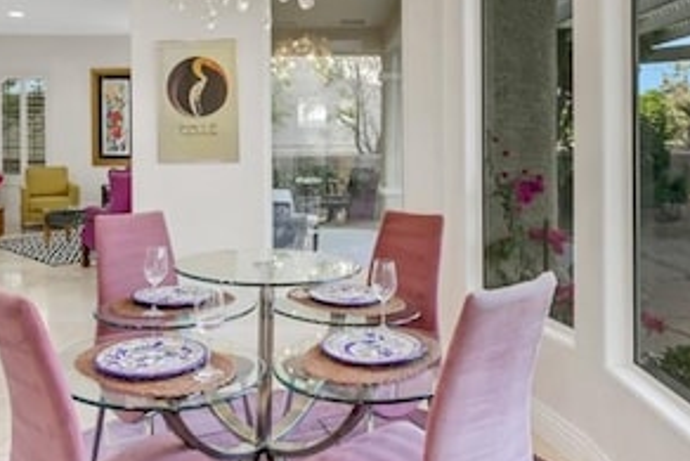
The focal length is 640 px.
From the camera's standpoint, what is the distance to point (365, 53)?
420 centimetres

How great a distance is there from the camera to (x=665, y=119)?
2352 mm

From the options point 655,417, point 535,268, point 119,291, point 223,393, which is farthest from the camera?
point 535,268

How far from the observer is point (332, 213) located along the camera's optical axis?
175 inches

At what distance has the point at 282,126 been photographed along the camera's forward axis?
421 centimetres

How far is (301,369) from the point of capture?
1.94 m

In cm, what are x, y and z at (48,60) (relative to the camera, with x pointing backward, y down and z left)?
(-968, -274, 475)

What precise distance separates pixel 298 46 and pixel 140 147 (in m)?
1.25

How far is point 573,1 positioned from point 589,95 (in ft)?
1.45

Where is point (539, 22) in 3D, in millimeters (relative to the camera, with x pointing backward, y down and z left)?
(-3127, -1053, -970)

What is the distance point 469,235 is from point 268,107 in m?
1.47

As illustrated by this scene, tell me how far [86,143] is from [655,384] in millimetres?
9353

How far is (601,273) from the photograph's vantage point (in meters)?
2.57

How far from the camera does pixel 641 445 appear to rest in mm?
2343

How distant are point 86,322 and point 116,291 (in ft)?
7.66

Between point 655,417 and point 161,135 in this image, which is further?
point 161,135

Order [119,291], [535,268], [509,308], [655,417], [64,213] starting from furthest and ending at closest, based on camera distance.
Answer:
[64,213], [535,268], [119,291], [655,417], [509,308]

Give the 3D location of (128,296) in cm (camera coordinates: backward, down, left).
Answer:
(-276, 27, 94)

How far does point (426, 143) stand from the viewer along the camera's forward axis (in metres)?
3.89

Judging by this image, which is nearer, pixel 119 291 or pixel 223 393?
pixel 223 393

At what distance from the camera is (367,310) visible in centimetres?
242

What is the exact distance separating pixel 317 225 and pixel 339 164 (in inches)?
17.8

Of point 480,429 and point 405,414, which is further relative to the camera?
point 405,414
